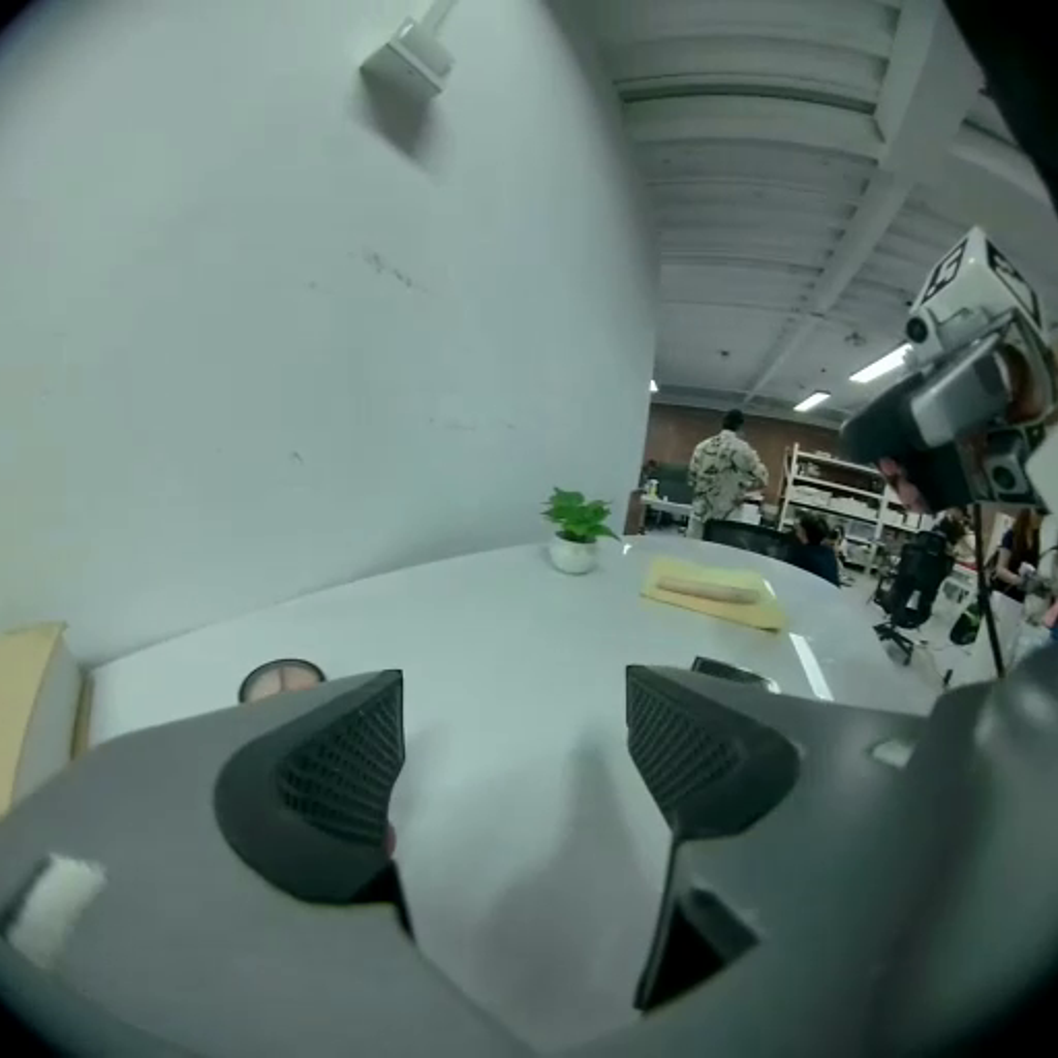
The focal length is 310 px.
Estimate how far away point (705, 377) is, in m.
4.099
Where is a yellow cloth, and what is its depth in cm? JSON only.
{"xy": [765, 614], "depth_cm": 28.6}
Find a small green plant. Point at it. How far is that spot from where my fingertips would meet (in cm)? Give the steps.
Where the fingertips would meet: at (542, 667), depth ~ 11.0 cm
Small green plant: at (581, 519), depth ~ 35.5 cm
Ahead = object depth - fingertip depth = 35.5 - 11.0 = 24.5 cm
Right of the fingertips ~ 6.2 cm
Down from the fingertips ~ -5.9 cm
Straight-line distance = sqrt(ahead**2 + right**2 + down**2) = sqrt(24.5**2 + 6.2**2 + (-5.9)**2) = 26.0 cm
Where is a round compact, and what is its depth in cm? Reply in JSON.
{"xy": [288, 674], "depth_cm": 14.1}
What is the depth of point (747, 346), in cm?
293.7
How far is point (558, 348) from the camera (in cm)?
59.3
